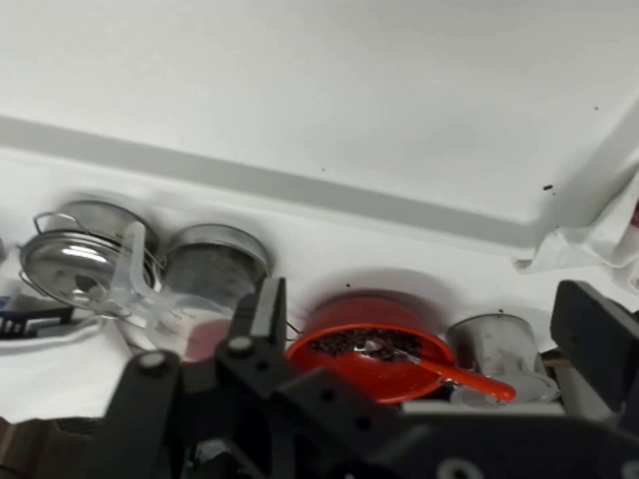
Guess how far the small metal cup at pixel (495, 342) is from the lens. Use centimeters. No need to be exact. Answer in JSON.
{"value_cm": 47}
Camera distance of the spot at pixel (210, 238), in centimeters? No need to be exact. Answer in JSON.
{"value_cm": 39}
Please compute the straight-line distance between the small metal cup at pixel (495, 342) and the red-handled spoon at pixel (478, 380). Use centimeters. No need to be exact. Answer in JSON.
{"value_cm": 6}
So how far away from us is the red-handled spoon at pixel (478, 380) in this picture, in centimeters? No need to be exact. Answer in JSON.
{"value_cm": 42}
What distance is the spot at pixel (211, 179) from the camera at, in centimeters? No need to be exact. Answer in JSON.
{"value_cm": 35}
